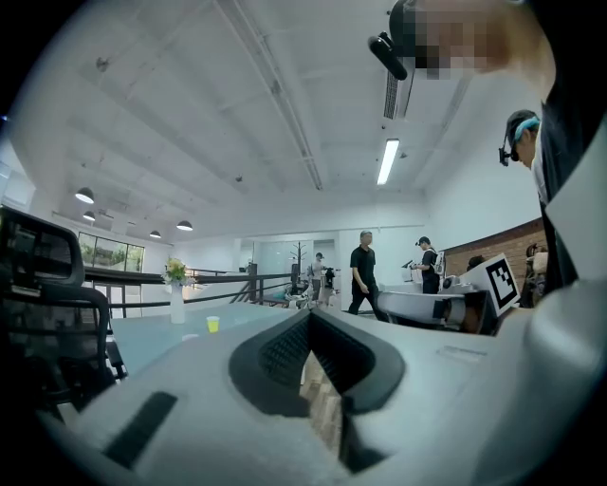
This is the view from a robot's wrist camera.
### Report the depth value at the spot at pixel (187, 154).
around 2.46 meters

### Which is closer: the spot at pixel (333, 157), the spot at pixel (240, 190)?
the spot at pixel (333, 157)

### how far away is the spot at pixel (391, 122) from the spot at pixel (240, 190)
around 4.32 meters

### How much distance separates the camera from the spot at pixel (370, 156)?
around 2.75 meters

